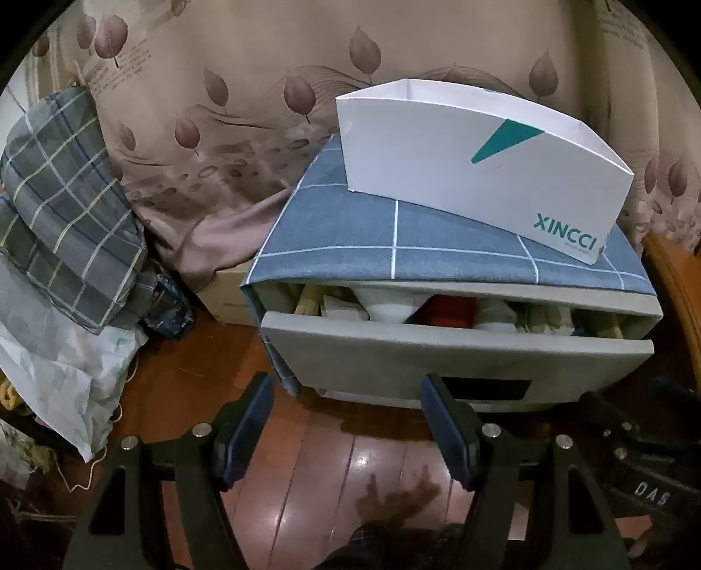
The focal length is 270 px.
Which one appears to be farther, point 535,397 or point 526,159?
point 535,397

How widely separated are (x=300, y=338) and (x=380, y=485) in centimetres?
44.7

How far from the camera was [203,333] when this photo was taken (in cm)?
77.5

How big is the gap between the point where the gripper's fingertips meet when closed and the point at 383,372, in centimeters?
13.9

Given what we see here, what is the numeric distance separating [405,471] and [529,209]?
0.540 metres

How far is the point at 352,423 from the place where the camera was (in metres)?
0.570

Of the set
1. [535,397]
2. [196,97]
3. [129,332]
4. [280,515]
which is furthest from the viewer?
[129,332]

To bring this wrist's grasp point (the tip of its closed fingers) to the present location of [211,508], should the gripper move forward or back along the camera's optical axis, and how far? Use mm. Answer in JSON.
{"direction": "back", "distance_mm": 86}

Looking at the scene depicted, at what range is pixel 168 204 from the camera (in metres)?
0.577

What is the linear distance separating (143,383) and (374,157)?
3.031 ft

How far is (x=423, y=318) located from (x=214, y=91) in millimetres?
533

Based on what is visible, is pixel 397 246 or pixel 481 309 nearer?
pixel 397 246

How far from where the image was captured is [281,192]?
57.5 cm

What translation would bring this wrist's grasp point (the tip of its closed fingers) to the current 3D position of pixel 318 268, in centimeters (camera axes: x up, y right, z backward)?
(6.1, -2.2, -9.0)

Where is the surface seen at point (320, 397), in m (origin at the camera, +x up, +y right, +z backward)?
(-0.230, -0.061, -0.617)

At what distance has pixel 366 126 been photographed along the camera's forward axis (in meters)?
0.224

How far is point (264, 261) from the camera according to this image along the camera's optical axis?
0.241 metres

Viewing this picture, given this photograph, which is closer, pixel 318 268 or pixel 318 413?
pixel 318 268

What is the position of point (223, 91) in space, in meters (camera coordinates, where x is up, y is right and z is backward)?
(0.385, -0.226, -0.343)

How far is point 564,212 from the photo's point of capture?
177 mm

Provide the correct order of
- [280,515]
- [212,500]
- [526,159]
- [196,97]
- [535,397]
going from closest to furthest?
[212,500] < [526,159] < [535,397] < [196,97] < [280,515]

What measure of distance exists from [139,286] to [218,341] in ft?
0.972

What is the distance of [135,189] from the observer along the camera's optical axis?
0.515 m

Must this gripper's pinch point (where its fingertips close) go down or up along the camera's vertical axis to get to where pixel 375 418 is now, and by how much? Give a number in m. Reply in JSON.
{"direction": "down", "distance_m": 0.232}

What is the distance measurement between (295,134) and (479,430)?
56.3 centimetres

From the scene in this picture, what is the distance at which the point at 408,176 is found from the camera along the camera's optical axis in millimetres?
248

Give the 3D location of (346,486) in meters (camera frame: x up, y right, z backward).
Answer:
(-0.400, 0.000, -0.481)
